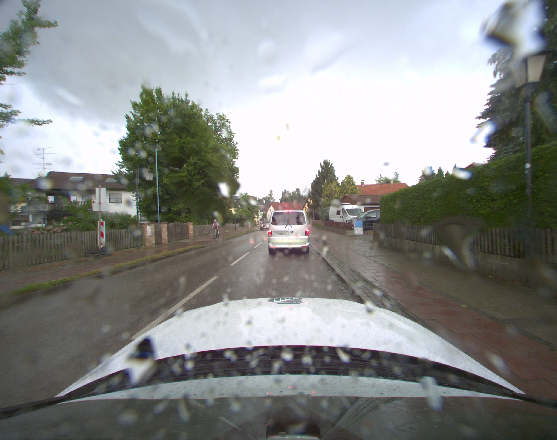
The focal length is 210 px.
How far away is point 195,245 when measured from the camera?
1240cm

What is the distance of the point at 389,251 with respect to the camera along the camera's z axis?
8313 mm

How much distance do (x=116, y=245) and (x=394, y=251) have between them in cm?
1259

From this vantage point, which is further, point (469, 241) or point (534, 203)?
point (469, 241)

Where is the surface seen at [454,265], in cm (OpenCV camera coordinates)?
(459, 123, 557)

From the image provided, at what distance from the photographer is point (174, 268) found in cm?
679

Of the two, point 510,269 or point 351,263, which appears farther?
point 351,263

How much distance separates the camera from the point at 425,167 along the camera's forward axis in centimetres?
5861

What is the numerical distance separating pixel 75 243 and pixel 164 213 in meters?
9.41

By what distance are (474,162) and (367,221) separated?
868 inches

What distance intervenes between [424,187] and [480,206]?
2.15 meters

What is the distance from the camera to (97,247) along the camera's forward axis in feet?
29.4

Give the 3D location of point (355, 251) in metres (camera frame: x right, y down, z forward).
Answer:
(3.09, 1.35, 8.86)

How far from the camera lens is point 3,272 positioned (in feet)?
19.4

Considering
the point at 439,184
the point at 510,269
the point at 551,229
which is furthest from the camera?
the point at 439,184

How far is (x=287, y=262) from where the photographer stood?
8644 mm

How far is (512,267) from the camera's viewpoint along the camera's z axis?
418cm

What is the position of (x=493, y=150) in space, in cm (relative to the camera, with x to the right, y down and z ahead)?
(614, -195, 604)

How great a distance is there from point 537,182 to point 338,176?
1251 inches

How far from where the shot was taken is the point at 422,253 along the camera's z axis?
23.0ft

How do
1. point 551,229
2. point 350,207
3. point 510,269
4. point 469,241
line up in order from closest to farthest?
point 551,229 < point 510,269 < point 469,241 < point 350,207

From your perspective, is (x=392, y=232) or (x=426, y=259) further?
(x=392, y=232)

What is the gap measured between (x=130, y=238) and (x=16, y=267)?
3.33 meters
